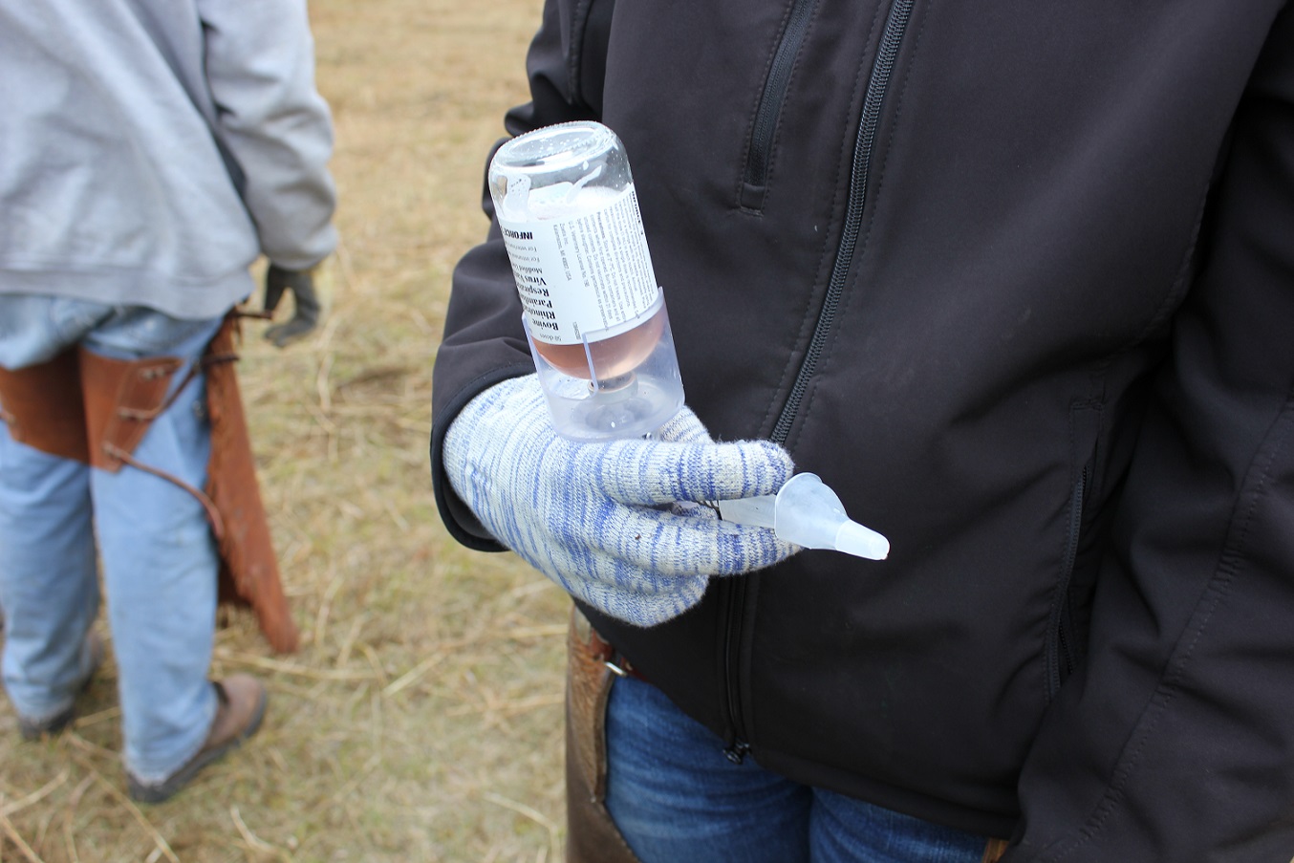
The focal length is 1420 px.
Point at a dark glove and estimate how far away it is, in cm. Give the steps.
Location: (300, 300)
Opposite edges: (290, 269), (292, 340)
Size in the image = √((292 − 290)² + (340 − 269)²) = 71 px
Real size ≈ 12.3 cm
Distance from the camera = focal length × real size / size in the image = 1420 × 12.3 / 71 = 246.0 cm
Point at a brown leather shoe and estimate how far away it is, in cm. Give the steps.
Location: (219, 738)
Opposite edges: (146, 803), (262, 684)
Size in the image = √((262 − 146)² + (803 − 684)²) = 166 px
Real size ≈ 28.5 cm
Distance from the camera = focal length × real size / size in the image = 1420 × 28.5 / 166 = 243.8 cm
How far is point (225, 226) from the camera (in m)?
2.094
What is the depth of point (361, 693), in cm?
257.2
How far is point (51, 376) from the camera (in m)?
2.174
